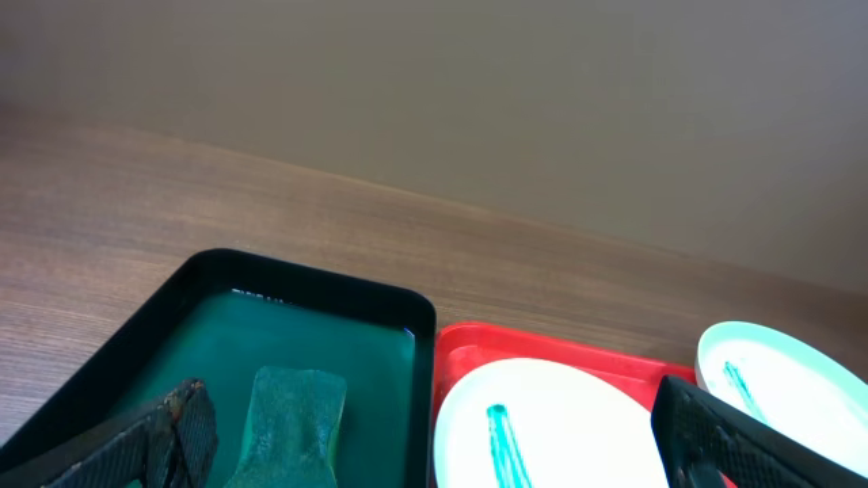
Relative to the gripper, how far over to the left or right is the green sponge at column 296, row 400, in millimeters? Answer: left: 79
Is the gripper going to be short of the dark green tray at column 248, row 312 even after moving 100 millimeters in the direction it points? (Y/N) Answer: Y
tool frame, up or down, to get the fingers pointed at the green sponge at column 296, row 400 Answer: down
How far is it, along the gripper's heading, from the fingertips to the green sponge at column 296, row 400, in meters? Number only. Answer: 0.114
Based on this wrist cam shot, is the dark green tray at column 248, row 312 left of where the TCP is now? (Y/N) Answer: Y
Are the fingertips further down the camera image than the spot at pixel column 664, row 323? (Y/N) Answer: Y
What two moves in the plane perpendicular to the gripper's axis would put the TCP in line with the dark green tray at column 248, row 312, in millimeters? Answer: left: 142, then down: 121
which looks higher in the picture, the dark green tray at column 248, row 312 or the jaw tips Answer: the dark green tray at column 248, row 312
